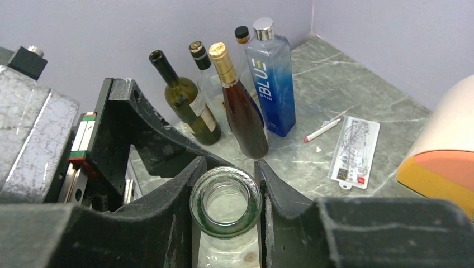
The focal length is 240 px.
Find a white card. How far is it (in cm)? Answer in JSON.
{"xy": [354, 147], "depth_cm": 56.5}
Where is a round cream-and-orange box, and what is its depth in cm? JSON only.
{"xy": [441, 162], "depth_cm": 32.0}
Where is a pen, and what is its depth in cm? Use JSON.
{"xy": [323, 130], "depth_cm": 60.5}
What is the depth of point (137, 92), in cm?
15.9
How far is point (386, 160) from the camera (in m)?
0.54
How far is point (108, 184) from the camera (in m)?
0.14
